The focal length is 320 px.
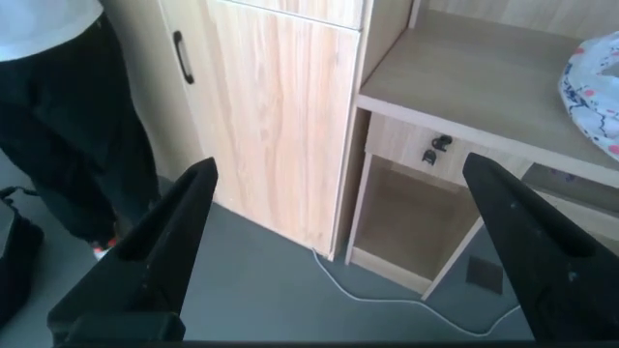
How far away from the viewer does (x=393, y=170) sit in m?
1.185

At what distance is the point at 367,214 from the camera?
3.296 feet

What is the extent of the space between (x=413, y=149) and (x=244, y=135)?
426 mm

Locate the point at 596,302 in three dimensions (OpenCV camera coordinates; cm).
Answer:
(6.3, 2.6, 7.0)

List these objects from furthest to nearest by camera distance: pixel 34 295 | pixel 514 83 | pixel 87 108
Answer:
pixel 34 295
pixel 87 108
pixel 514 83

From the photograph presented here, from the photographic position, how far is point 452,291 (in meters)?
1.054

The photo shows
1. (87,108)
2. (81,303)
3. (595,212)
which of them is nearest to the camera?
(81,303)

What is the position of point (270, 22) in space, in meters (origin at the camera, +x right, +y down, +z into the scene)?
(-0.069, -0.292, 0.572)

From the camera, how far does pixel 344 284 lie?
106.4cm

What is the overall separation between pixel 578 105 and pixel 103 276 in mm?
677

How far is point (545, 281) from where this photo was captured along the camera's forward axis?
84 millimetres

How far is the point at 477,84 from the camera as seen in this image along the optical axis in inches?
24.38

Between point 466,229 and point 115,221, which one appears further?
point 115,221

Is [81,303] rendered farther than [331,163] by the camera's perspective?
No

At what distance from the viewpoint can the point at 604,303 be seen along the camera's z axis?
0.069m

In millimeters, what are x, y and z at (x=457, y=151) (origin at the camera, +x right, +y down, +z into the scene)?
(277, -59, 588)

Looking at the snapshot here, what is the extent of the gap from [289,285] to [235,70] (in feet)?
2.296

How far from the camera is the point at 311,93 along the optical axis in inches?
25.01

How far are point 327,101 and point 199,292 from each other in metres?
0.764

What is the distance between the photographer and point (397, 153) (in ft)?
2.149

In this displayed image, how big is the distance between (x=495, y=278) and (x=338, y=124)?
2.744 ft

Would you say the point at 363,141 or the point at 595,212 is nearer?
the point at 595,212

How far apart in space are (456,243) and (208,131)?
0.730 m
